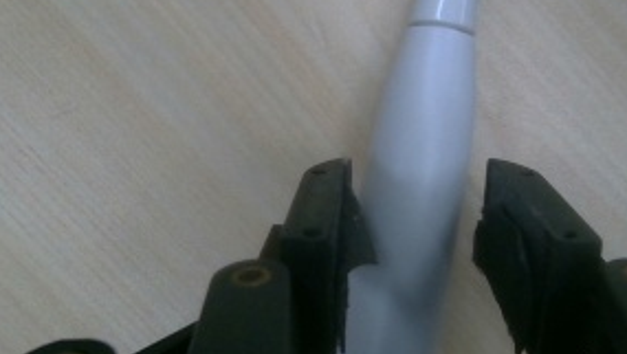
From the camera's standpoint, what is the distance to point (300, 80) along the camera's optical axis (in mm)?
127

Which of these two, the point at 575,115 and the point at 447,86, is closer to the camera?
the point at 447,86

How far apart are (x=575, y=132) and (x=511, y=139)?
1.7 cm

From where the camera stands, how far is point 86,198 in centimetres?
13.8

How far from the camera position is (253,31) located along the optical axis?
0.128 meters

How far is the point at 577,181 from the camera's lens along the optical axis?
12.1 centimetres

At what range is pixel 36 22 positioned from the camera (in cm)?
13.5

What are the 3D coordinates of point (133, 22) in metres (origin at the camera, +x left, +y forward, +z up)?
(0.047, 0.131, 0.041)

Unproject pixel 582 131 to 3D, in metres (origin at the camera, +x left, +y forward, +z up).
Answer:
(-0.072, 0.120, 0.012)

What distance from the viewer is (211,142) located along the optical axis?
0.132m

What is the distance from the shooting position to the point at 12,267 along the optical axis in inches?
5.64

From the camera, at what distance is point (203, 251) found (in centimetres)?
13.6

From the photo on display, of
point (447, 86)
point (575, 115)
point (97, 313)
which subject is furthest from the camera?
point (97, 313)

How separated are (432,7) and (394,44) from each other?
0.050ft

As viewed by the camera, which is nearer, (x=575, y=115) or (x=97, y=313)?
(x=575, y=115)

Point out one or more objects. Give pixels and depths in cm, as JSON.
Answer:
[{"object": "toothbrush", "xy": [425, 108], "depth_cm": 9.3}]

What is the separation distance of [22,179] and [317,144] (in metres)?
0.081
